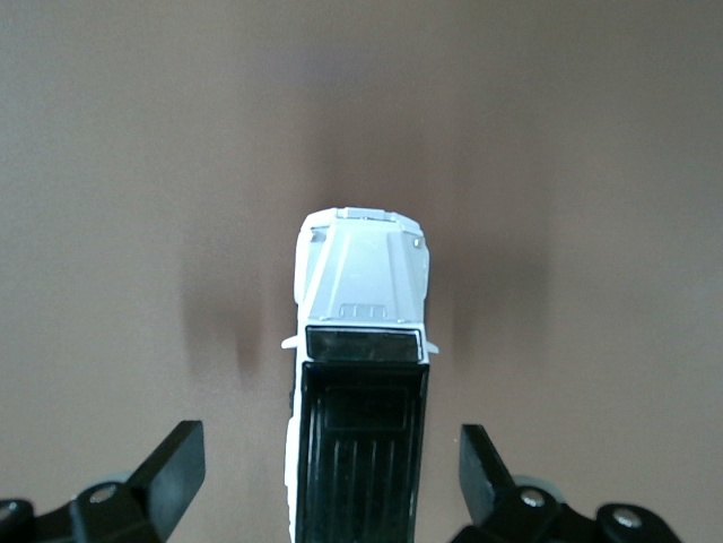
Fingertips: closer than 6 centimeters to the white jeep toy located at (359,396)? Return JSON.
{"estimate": true}
